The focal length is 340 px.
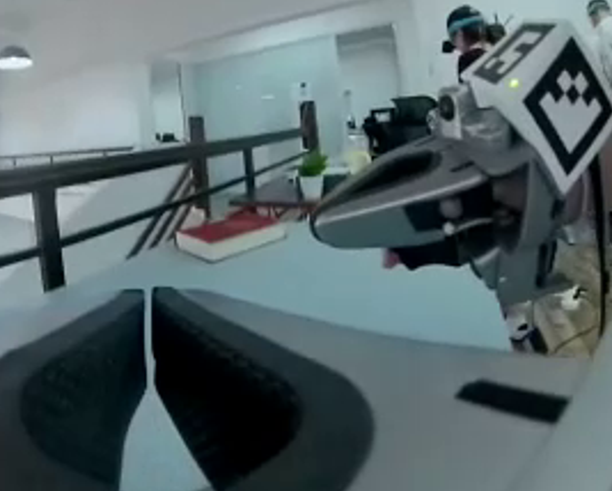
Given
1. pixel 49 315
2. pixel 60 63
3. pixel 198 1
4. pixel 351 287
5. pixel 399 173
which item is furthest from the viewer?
pixel 60 63

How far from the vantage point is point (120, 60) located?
3750mm

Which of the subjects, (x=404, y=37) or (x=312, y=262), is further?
(x=404, y=37)

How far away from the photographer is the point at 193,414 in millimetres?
97

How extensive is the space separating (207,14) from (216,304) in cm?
397.0

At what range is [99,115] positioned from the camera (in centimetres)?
417.3

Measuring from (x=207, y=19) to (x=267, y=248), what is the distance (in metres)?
3.694

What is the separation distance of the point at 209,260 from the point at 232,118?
16.766ft

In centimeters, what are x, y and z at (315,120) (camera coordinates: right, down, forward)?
(14.4, -121.6, 345.3)

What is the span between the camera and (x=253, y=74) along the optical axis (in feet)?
16.842

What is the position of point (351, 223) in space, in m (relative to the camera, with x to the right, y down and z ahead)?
(0.027, -0.012, 0.217)

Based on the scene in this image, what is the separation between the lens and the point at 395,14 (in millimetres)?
4420

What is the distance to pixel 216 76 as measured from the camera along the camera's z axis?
17.139 ft

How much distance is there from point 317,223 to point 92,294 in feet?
2.012

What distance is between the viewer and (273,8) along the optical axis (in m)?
3.228

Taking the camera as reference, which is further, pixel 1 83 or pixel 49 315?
pixel 1 83

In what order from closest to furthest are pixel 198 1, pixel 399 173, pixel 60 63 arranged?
1. pixel 399 173
2. pixel 198 1
3. pixel 60 63

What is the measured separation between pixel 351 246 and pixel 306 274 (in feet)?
1.857

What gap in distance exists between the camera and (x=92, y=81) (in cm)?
395.2

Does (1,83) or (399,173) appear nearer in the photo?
(399,173)

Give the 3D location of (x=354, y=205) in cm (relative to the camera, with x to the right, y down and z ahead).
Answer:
(2.9, -2.3, 21.8)

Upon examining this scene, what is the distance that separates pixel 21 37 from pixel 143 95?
2758mm

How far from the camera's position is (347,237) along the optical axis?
224 mm
